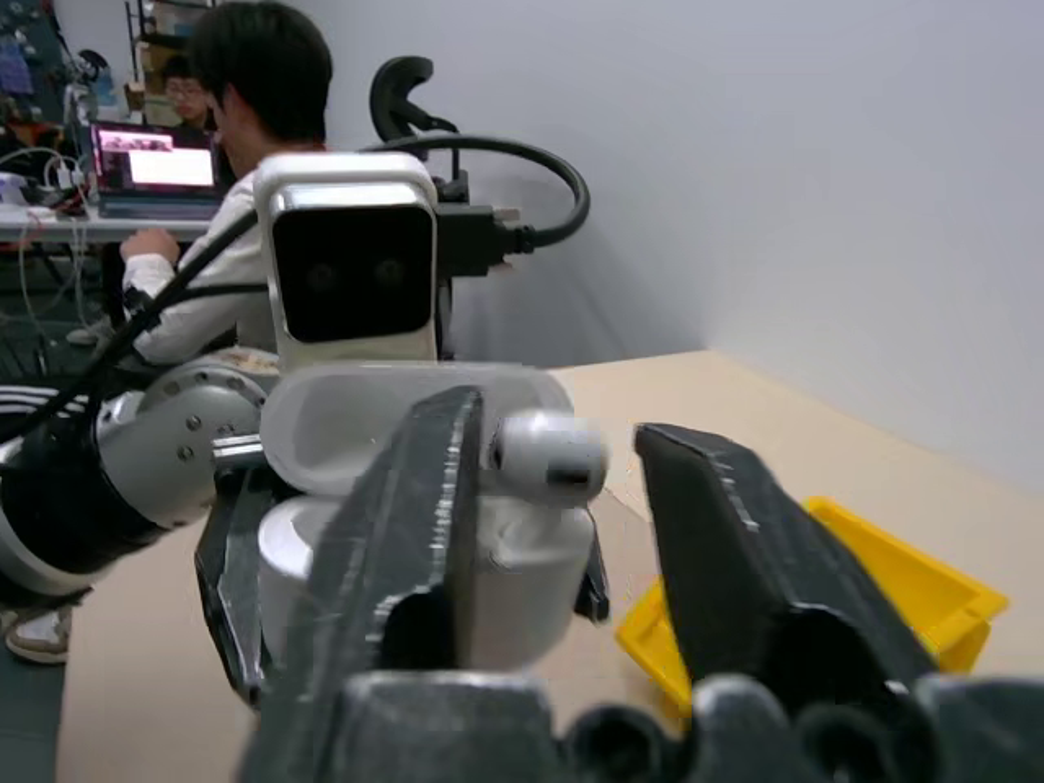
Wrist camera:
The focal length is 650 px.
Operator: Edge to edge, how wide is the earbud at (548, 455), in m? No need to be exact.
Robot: Approx. 0.02 m
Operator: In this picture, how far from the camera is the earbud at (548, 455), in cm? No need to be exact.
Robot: Approx. 10 cm
